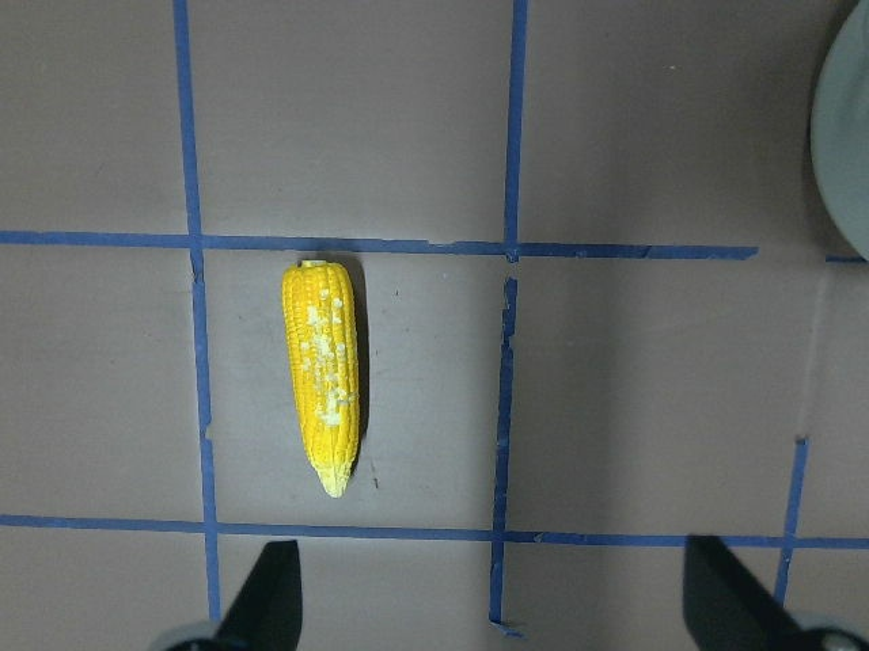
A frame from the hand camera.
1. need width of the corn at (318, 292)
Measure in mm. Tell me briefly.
Around 46 millimeters across.
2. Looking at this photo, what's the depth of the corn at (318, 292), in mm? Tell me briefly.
Maybe 436 millimeters.
